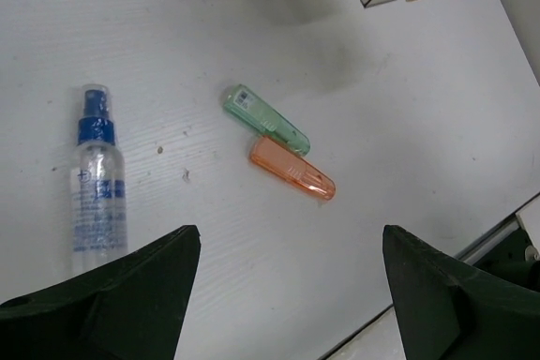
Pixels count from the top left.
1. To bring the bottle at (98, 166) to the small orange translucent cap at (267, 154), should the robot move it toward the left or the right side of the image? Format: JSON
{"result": "right"}
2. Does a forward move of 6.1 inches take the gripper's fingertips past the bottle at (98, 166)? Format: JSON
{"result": true}
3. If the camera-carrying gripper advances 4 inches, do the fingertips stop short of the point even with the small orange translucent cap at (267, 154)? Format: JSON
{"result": true}
